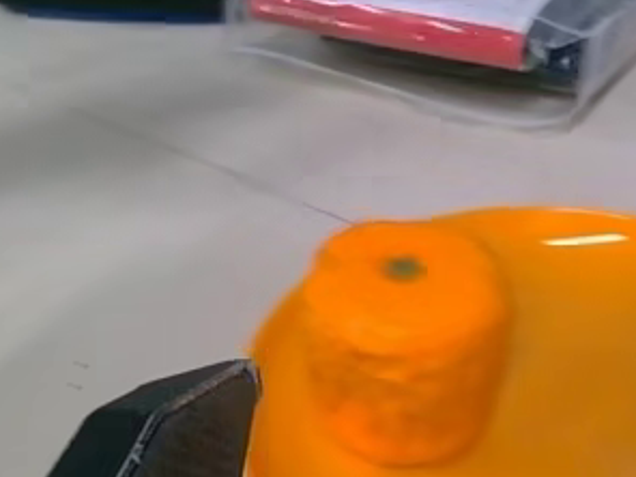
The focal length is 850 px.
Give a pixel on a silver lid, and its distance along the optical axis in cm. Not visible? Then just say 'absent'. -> absent
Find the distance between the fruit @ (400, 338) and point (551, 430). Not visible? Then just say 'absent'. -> Around 6.8 centimetres
